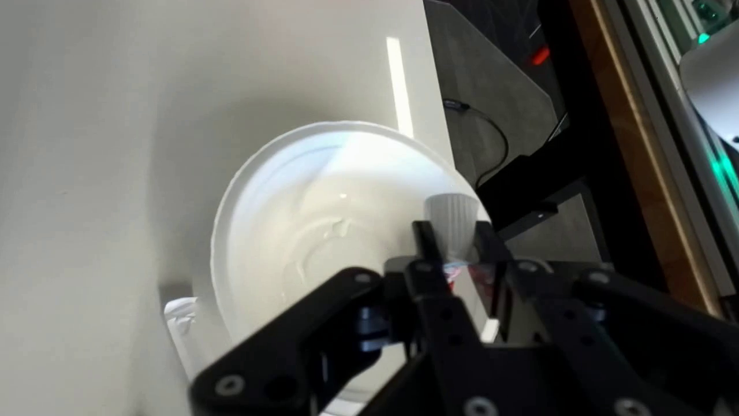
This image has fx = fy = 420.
the white bowl at (312, 197) minus the surface at (517, 346) depth = 16.4 centimeters
the surface at (523, 36) distance to camera = 202.7 centimeters
the surface at (129, 54) distance from viewpoint = 27.1 centimeters
farther object (the surface at (637, 289) | the surface at (40, 255)) = the surface at (40, 255)
